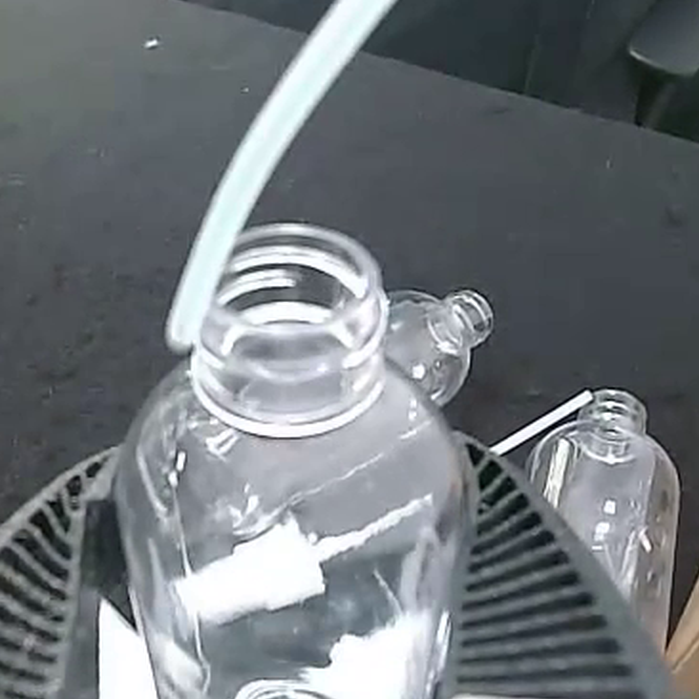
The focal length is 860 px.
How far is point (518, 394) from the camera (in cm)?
30.6
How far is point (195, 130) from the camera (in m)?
0.428
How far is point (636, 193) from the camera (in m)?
0.394
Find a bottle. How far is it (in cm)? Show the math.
Location: (291, 480)
Endpoints: (121, 519), (465, 519)
Span in pixels = 465 − 121 = 344 px
Physical span ≈ 4.5 cm
Depth = focal length × physical span / span in pixels = 860 × 4.5 / 344 = 11.2 cm
